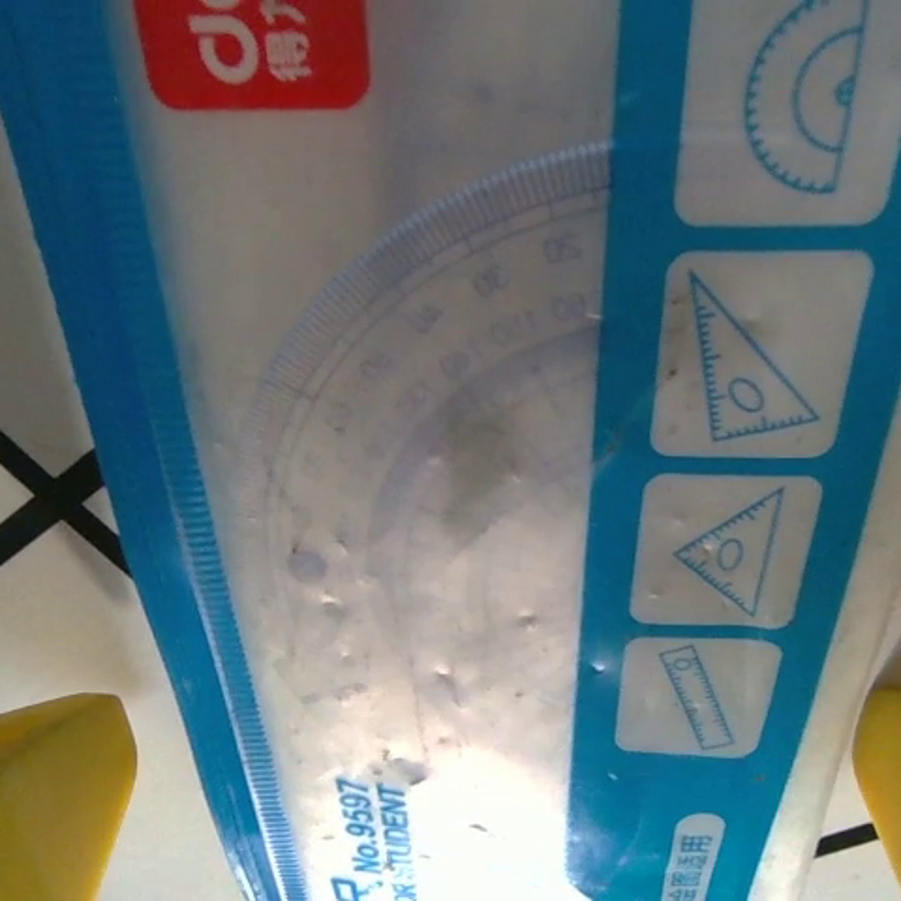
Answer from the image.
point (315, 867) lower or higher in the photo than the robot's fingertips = lower
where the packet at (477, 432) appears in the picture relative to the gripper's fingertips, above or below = above
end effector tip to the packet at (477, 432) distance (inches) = 1.7
